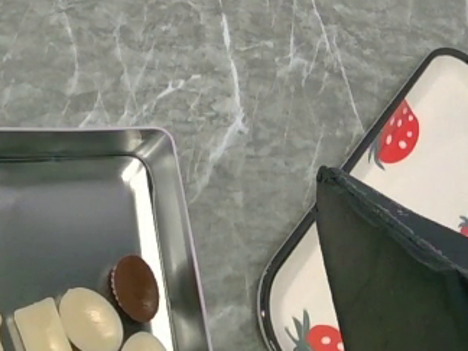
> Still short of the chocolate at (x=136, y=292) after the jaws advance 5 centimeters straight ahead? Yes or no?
no
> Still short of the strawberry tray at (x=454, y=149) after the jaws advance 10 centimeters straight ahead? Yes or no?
yes
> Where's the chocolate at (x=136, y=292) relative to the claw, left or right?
left
